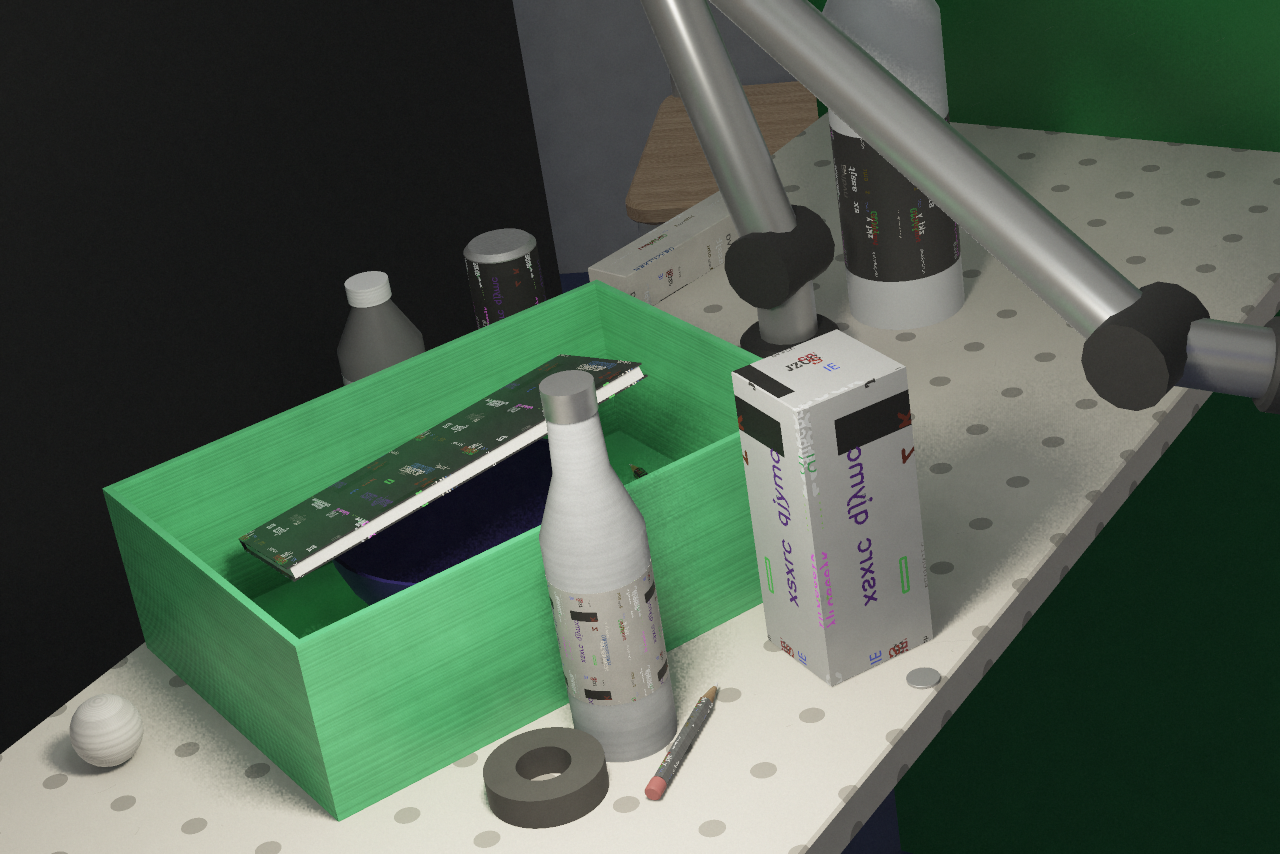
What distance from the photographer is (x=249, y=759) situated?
1.45 m

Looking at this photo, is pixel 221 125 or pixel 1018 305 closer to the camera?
pixel 1018 305

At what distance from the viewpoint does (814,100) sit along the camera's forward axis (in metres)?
3.41

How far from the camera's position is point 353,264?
7.449 feet

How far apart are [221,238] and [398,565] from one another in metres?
0.62

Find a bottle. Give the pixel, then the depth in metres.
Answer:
(601, 583), 1.337 metres

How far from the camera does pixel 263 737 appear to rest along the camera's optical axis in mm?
1440

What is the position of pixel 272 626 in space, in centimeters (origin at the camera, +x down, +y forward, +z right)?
(11.1, 134.7, -20.4)

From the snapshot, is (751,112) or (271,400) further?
(271,400)

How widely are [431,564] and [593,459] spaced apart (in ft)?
1.01

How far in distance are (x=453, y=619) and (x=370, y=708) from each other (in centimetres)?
6.9

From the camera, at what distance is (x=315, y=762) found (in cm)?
137.5

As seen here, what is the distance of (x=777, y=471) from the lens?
139.1 cm

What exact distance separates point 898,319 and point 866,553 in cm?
45.1

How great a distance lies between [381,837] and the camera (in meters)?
1.36

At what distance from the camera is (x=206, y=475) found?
61.31 inches

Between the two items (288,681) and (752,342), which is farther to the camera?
(752,342)

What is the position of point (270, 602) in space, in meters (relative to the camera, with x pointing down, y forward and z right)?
(0.116, 1.601, -0.244)
